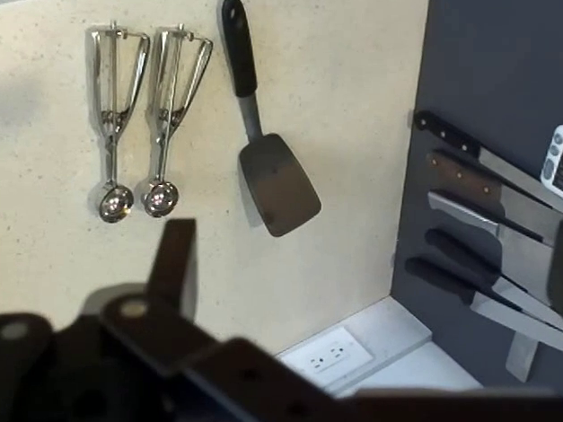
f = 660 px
Estimate, in the real 3D scene, the distance from point (378, 402) to point (377, 381). Answer in cm. Number only.
Answer:
93.8
Tell me the distance between point (186, 174) and point (111, 12). Answer in cm. Number only.
Answer:
20.9
How far away does point (378, 402) sit from the point where this was shot in cm? Number only.
Answer:
9.9
Depth check: which is nearer the camera, point (377, 381) or point (186, 174)?
Answer:
point (186, 174)
what depth is point (66, 420) at
Answer in cm. Number only.
Answer:
11.3
Which of the two, point (65, 241) or point (111, 12), is further from the camera?
Answer:
point (65, 241)
Compute the depth of point (89, 98) in camera coordinates. Answer in cm. Number only.
Answer:
61.2
Give an estimate of the distance between point (66, 420) and point (89, 98). Answer in cm. Number only.
Answer:
53.9
